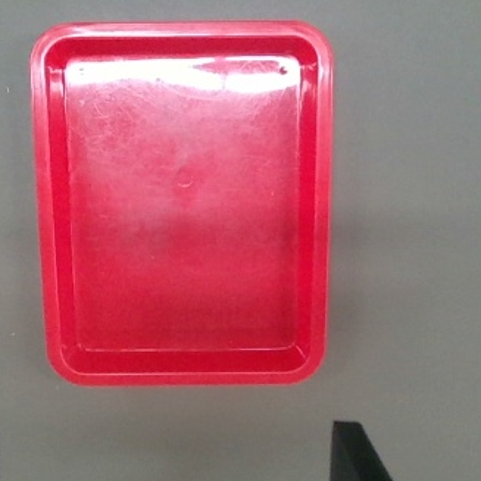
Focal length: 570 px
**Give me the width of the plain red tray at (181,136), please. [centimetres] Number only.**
26.3

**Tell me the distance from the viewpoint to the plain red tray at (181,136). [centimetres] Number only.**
53.4

